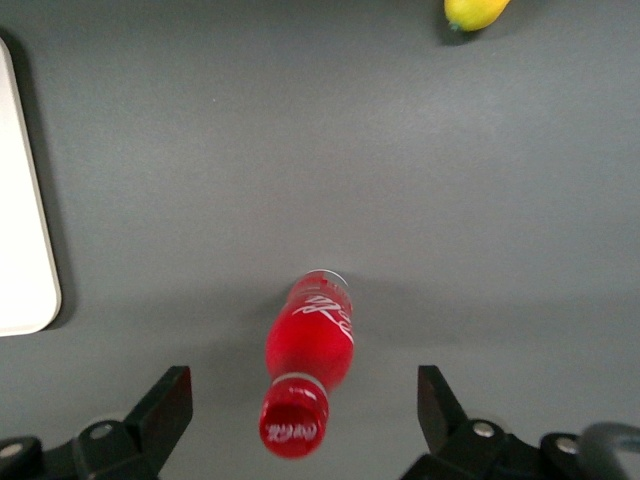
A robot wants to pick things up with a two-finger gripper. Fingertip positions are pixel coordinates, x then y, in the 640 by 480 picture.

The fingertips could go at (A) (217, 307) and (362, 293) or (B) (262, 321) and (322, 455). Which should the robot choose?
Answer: B

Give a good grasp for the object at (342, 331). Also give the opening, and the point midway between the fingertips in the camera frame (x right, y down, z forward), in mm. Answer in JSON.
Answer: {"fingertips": [[241, 389], [356, 369]], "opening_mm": 52, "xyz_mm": [-11, 61, 168]}

